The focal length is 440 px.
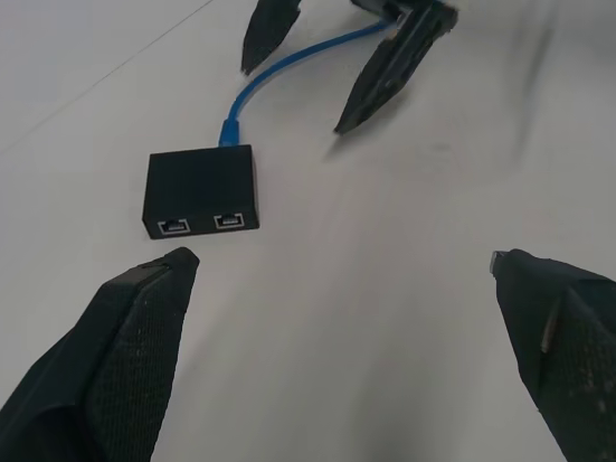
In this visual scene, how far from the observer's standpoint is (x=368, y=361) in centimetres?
17.0

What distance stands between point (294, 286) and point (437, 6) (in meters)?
0.15

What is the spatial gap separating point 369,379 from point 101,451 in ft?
0.40

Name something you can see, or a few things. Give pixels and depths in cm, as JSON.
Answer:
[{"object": "box", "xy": [201, 190], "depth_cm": 21.1}]

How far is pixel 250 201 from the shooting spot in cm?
20.9

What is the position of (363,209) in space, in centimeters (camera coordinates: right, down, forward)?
(2.7, -1.0, 21.5)

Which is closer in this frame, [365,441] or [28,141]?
[365,441]

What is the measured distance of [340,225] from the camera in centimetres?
21.1

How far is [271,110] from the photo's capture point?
0.25 m

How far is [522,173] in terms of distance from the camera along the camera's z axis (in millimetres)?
227

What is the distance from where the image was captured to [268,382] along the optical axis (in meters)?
0.17

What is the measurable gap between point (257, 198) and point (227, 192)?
0.64 inches

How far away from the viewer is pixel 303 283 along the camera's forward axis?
0.19 metres

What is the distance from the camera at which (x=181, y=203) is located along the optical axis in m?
0.21

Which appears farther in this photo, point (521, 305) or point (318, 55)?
point (318, 55)

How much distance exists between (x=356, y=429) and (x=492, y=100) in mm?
200

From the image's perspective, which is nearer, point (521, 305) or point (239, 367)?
point (521, 305)

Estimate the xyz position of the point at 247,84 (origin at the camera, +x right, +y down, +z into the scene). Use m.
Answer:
(-0.037, -0.090, 0.268)
